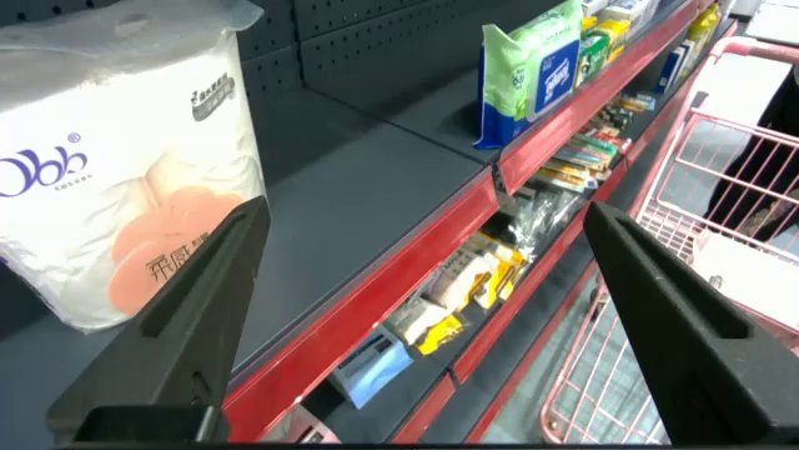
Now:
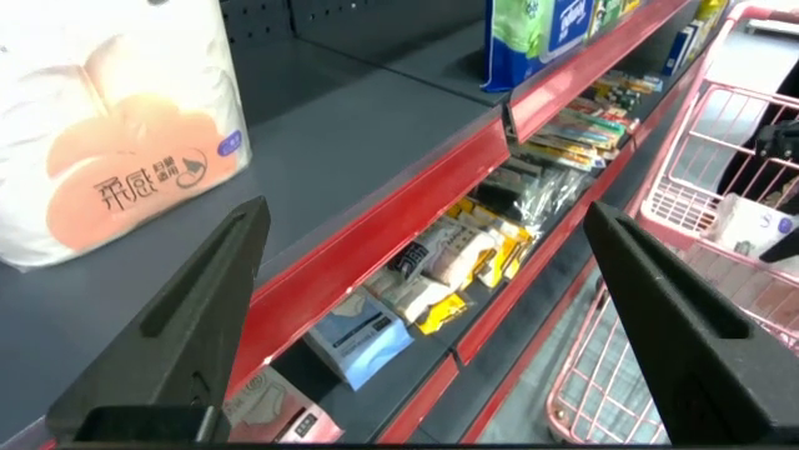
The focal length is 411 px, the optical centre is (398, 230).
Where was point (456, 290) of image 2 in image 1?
[453, 312]
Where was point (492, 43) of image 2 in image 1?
[484, 107]
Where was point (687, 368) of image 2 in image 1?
on the gripper
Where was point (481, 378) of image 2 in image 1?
[477, 391]
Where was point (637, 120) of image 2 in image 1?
[629, 140]
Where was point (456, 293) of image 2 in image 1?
[453, 314]
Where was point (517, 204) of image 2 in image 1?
[512, 227]
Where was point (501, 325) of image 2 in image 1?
[497, 338]
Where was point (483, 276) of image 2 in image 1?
[479, 298]
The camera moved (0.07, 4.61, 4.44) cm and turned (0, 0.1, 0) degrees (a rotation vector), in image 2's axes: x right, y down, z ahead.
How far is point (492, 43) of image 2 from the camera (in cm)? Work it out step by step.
Match in image 1: (484, 107)
Lens distortion: small
With the camera's turn undone = (484, 107) rotated by (0, -0.1, 0) degrees = (483, 107)
Shift in y = 107 - 43 = 64 px
Pixels from centre = 107 - 230 = -123 px
Depth = (focal length × move down - pixels from centre × move ahead) / shift = (411 × 4.61 - (-123) × 4.44) / 64 = (1894.71 - (-546.12)) / 64 = 2440.83 / 64 = 38.1 cm
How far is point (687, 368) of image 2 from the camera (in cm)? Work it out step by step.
Match in image 1: it moves with the camera, so can't triangulate
Estimated depth ≈ 8.2 cm
